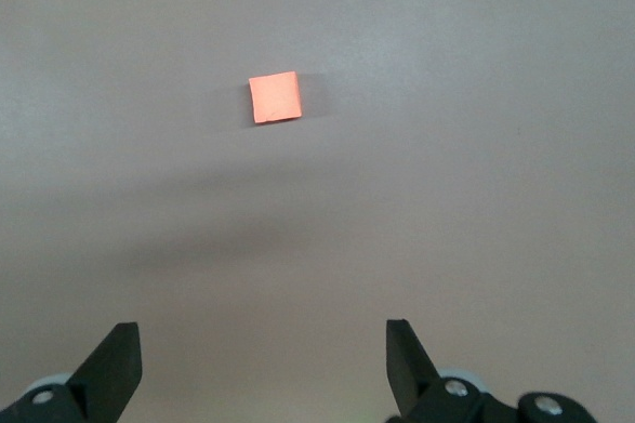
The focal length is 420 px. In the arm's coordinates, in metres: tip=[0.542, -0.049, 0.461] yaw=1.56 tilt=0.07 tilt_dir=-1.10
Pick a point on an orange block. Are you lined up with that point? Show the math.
Orange block: at (275, 92)
Going straight down, the gripper lands at: (300, 168)
Offset right in the image ~ -0.030 m
Offset up in the image ~ 0.111 m
Image right, in the arm's axes = (cos(yaw), sin(yaw)) = (cos(1.56), sin(1.56)) = (0.011, 1.000)
Image up, in the arm's axes = (-sin(yaw), cos(yaw)) = (-1.000, 0.011)
Move = offset right * image right + offset up * image up = -0.030 * (0.011, 1.000) + 0.111 * (-1.000, 0.011) = (-0.111, -0.029) m
New position = tip + move = (0.542, -0.049) + (-0.111, -0.029) = (0.431, -0.078) m
Distance to move = sqrt((-0.111)**2 + (-0.029)**2) = 0.115 m
Lined up (within 0.02 m)? 0.115 >= 0.02, so no
